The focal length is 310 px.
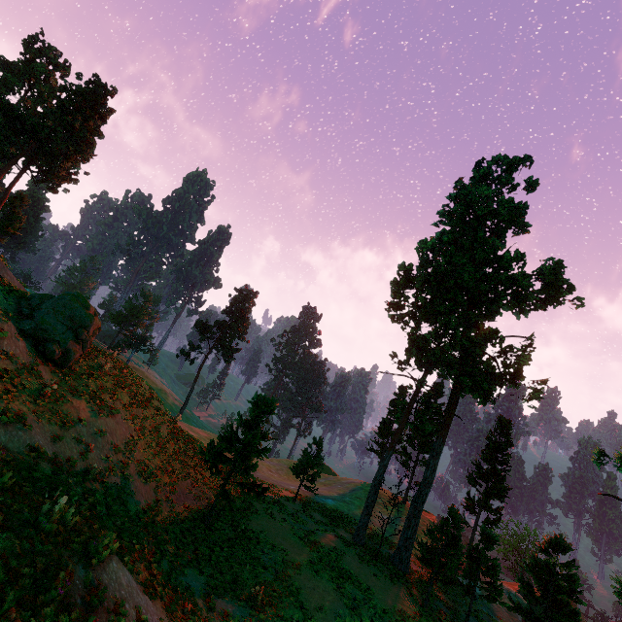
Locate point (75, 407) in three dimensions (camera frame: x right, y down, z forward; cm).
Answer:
(-1181, 484, 1558)

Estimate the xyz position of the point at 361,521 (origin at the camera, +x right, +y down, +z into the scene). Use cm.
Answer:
(423, 1777, 2627)

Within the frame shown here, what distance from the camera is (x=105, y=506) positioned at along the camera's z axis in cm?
1245

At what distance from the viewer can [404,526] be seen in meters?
26.2

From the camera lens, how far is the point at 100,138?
38375mm

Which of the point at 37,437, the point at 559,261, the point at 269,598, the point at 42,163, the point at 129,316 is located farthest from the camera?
the point at 129,316

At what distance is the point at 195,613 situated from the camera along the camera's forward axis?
40.5 feet

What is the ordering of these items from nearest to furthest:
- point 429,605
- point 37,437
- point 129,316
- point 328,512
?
point 37,437
point 429,605
point 328,512
point 129,316

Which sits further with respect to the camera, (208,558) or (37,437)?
(208,558)

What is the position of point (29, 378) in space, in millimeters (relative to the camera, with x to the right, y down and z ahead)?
(-12920, 3102, 14281)

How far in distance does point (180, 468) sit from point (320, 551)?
11.2m

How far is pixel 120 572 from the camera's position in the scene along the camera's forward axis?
28.7 ft

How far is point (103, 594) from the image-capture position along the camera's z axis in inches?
291

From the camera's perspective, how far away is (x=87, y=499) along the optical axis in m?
11.4

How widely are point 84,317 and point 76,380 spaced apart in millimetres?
3584

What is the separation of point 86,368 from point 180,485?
971 cm

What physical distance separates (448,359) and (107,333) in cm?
7996

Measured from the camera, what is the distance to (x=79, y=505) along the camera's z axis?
10.7 m

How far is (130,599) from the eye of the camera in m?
8.50

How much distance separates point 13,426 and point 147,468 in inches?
359

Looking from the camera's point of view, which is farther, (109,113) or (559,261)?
(109,113)

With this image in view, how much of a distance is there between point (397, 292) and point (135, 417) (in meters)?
23.5

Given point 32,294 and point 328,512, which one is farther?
point 328,512
